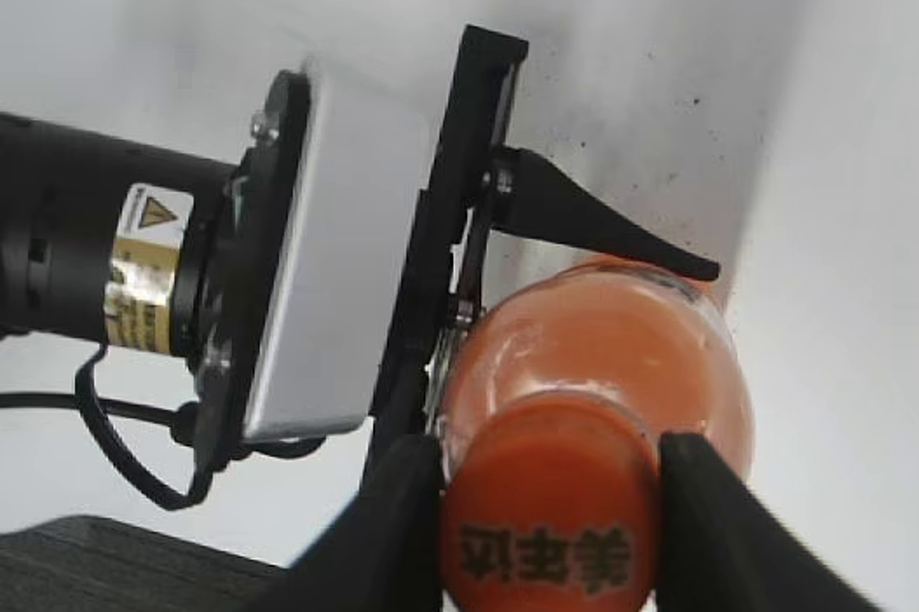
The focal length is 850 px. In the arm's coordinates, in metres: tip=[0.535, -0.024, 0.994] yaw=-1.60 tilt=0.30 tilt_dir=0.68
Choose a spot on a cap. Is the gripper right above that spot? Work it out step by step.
Cap: pixel (550, 551)
Going straight down, the gripper lands at: (554, 498)
Error right in the picture ≈ 0.000 m
Error up in the picture ≈ -0.007 m
Picture right, in the arm's axes = (cos(yaw), sin(yaw)) = (cos(-1.60), sin(-1.60)) = (-0.029, -1.000)
Picture up, in the arm's axes = (-sin(yaw), cos(yaw)) = (1.000, -0.029)
Move = error right × picture right + error up × picture up = 0.000 × (-0.029, -1.000) + (-0.007) × (1.000, -0.029) = (-0.007, 0.000) m
Goal = tip + move = (0.535, -0.024) + (-0.007, 0.000) = (0.528, -0.024) m
Distance to move = √((-0.007)² + 0.000²) = 0.007 m
Lined up (within 0.02 m)? 0.007 < 0.02, so yes
